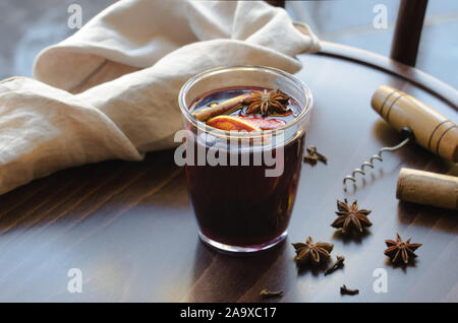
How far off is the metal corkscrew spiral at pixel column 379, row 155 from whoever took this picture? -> 57.5 centimetres.
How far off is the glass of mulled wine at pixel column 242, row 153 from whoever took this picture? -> 46.4 centimetres.
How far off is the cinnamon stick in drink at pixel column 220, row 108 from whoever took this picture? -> 50.3 centimetres.
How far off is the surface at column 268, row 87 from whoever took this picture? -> 52.2 centimetres.
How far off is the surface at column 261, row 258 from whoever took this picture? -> 50.7 centimetres.
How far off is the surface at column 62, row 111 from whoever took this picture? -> 55.1 centimetres.
